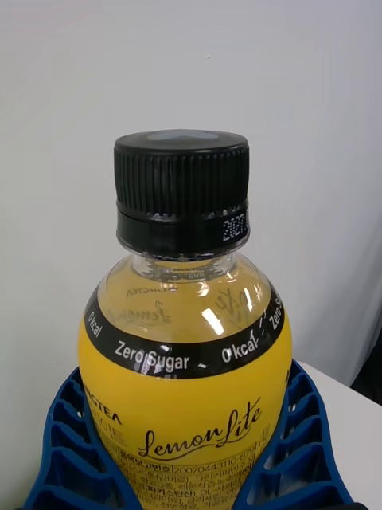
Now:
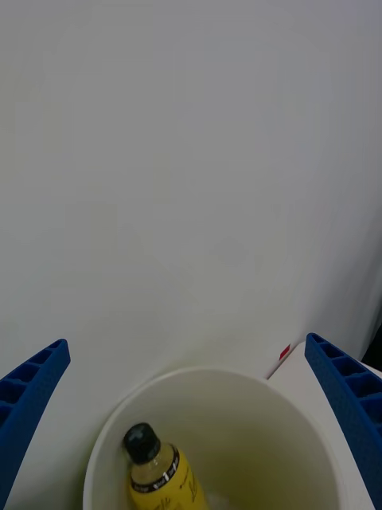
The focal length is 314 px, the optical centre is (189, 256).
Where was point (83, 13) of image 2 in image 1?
[36, 42]
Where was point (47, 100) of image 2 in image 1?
out of view
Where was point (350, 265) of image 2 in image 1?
[339, 288]
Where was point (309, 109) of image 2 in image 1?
[292, 135]
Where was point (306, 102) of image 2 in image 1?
[290, 128]
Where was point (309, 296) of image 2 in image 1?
[294, 319]
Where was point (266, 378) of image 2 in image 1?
hidden
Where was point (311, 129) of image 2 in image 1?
[295, 155]
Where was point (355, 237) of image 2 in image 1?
[344, 261]
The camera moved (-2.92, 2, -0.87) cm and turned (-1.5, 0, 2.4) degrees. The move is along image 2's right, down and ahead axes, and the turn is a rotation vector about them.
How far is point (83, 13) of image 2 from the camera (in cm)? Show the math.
Match in image 1: (36, 42)
Lens distortion: small
Corrected for the turn = (36, 42) rotated by (1.5, 0, -2.4) degrees = (24, 37)
Disparity in x = 24 - 83 = -59 px
Pixels from centre = 24 - 189 = -165 px
Depth = (focal length * move right - pixels from centre * move ahead) / disparity = (314 * (-2.92) - (-165) * (-0.87)) / (-59) = (-916.88 - 143.55) / (-59) = -1060.43 / (-59) = 18.0 cm
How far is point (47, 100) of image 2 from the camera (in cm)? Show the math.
Match in image 1: out of view, so can't triangulate
Estimated depth ~ 17.8 cm
